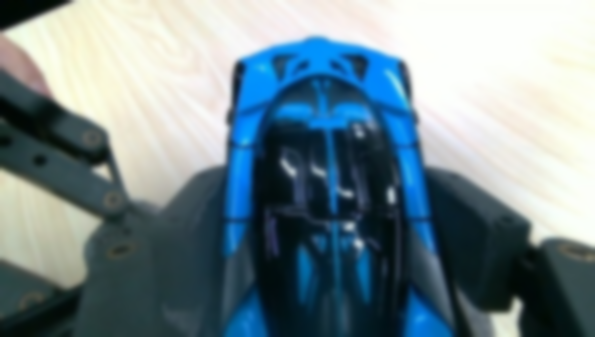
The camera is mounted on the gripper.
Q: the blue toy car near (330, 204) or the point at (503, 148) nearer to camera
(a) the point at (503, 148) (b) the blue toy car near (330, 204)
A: (b) the blue toy car near (330, 204)
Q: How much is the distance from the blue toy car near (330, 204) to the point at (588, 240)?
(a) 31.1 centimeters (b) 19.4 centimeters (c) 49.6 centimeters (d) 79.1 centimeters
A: (b) 19.4 centimeters
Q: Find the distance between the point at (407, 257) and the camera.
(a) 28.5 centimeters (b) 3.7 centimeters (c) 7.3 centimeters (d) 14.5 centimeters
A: (c) 7.3 centimeters
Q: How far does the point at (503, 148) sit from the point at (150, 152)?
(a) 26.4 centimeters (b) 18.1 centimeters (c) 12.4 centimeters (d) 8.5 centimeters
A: (a) 26.4 centimeters
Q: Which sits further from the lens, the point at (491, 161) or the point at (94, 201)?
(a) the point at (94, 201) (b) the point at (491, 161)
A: (b) the point at (491, 161)
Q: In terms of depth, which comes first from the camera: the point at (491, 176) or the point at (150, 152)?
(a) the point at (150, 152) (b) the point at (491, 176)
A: (b) the point at (491, 176)
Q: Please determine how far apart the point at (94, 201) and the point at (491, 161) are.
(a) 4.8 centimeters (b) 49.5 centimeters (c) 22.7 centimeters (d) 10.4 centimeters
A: (c) 22.7 centimeters
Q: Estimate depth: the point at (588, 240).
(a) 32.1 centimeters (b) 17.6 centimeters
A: (b) 17.6 centimeters
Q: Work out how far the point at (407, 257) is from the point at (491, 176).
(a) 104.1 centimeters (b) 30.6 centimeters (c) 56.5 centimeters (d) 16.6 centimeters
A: (d) 16.6 centimeters
